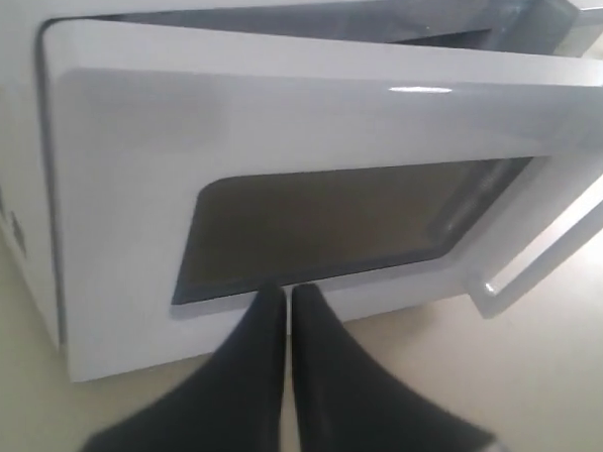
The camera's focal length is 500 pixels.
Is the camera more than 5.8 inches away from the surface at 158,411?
nope
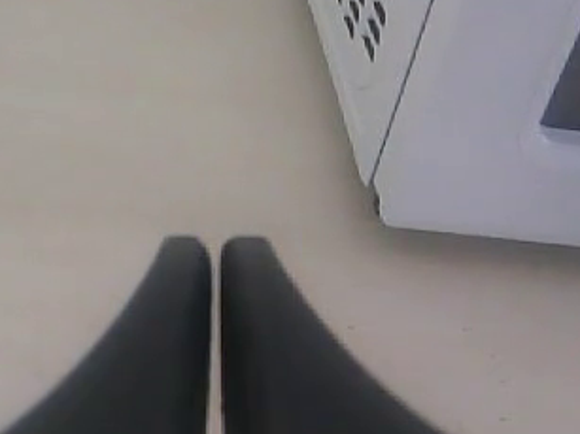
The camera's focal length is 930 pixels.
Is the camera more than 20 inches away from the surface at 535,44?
nope
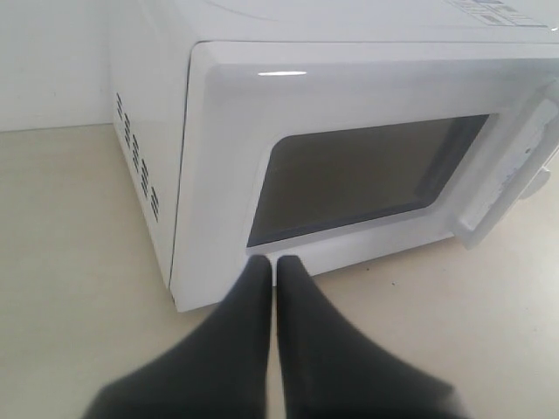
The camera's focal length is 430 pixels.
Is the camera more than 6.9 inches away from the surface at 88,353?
yep
